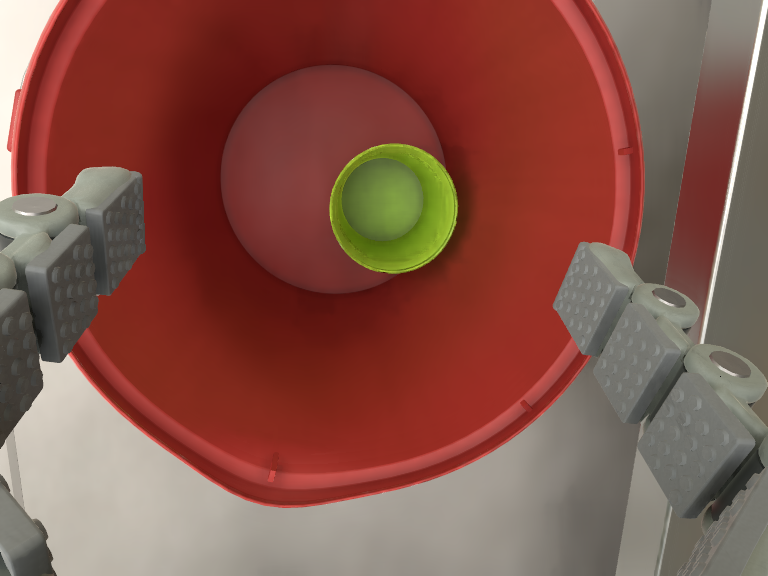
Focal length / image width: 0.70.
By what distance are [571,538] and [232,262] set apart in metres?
0.49

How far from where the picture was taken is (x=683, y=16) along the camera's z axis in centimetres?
49.0

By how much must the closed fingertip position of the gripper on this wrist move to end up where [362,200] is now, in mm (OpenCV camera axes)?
(-15, -67, 344)

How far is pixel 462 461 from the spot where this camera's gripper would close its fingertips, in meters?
0.17

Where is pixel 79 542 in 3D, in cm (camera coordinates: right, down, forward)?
(-31.1, 26.0, 55.4)

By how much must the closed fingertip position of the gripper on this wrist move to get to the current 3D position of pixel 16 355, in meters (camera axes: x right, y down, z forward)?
(-0.056, 0.023, -0.060)

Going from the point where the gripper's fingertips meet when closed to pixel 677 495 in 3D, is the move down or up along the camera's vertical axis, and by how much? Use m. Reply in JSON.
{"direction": "down", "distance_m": 0.051}

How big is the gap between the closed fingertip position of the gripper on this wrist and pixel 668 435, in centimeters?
8.5

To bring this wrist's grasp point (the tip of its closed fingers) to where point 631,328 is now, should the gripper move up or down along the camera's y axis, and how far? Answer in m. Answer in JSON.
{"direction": "down", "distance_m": 0.021}

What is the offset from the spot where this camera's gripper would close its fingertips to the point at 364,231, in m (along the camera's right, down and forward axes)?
(-0.013, -0.040, 0.351)

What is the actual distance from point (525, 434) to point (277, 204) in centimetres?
35.0

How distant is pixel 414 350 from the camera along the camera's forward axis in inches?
15.15

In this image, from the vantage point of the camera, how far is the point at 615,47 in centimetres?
23.3

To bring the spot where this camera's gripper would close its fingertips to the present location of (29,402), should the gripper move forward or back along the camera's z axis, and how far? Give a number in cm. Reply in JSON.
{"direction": "back", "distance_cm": 5.5}

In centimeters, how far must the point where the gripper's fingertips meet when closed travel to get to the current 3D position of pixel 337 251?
35.8

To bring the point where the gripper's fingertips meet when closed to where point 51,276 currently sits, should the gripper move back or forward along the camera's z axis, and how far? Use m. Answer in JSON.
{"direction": "back", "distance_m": 0.052}

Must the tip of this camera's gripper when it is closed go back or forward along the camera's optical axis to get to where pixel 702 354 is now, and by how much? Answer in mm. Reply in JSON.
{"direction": "back", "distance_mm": 38}

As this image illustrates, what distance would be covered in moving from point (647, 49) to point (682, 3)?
48 mm

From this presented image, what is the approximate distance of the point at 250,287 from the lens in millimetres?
449

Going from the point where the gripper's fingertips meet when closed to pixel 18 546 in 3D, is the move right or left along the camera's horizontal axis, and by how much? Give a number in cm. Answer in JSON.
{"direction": "left", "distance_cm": 3.3}
